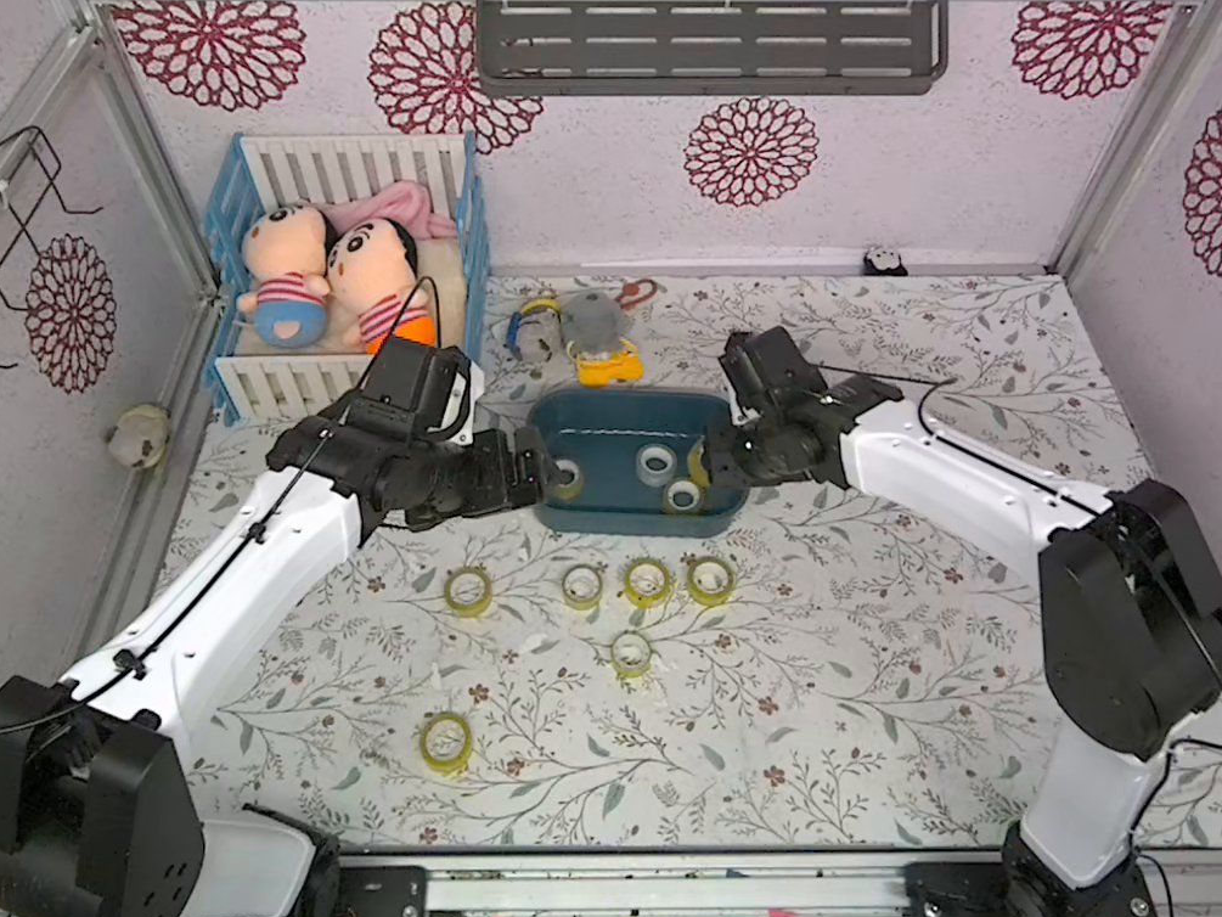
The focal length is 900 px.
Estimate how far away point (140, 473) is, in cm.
108.1
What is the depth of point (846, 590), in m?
0.949
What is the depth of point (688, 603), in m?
0.936
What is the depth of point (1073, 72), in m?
1.069
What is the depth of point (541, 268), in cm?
127.6
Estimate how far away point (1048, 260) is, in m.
1.270
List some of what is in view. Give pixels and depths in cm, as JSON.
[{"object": "grey plush toy blue straps", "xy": [535, 330], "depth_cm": 111.2}, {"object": "large yellow tape roll", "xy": [468, 592], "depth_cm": 94.5}, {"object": "blue plush doll", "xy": [287, 248], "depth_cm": 107.4}, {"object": "pink blanket", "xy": [410, 203], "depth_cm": 112.6}]
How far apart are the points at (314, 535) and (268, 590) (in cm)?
4.3
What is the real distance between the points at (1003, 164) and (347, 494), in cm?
96.8
